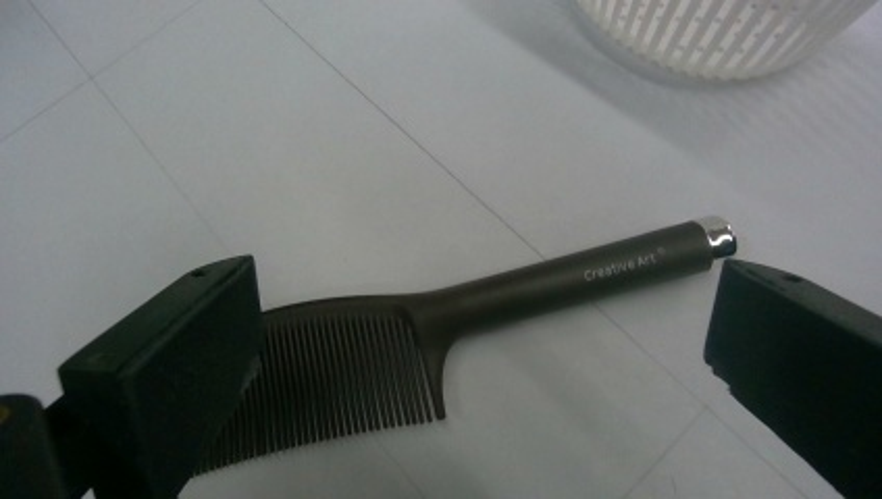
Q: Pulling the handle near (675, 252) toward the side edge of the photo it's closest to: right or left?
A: Right
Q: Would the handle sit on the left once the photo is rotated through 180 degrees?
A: Yes
